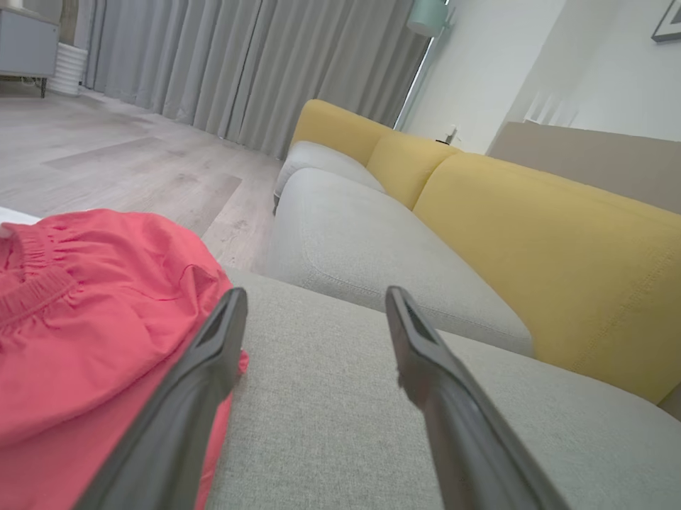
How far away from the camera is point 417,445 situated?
0.27 meters

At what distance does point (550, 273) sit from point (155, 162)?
1.92m

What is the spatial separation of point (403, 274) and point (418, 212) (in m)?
0.99

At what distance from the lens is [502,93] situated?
6.269 ft

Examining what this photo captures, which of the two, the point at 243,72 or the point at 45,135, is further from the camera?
the point at 243,72

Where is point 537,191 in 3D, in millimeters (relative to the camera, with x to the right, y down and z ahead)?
(557, -180, 1028)

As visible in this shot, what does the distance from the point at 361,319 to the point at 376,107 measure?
11.348ft

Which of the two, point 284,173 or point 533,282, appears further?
point 284,173

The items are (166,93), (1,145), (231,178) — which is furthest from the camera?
(166,93)

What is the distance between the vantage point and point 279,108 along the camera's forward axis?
3.38 meters

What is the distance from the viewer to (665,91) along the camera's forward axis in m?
1.35

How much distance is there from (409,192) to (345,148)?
122.7 centimetres

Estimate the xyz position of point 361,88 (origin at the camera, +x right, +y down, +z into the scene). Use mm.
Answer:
(197, -1602, 3423)

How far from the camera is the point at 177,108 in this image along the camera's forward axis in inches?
127.85

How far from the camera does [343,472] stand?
0.22 metres

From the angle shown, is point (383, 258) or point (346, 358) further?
point (383, 258)

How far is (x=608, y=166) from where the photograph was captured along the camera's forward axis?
46.64 inches

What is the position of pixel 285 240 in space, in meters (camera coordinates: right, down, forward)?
(-0.134, -0.035, 0.839)

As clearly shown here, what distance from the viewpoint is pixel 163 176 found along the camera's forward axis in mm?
1742

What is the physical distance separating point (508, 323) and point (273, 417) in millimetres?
674

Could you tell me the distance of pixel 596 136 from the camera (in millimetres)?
1265

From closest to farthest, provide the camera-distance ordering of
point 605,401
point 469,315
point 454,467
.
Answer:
1. point 454,467
2. point 605,401
3. point 469,315

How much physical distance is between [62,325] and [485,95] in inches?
92.07
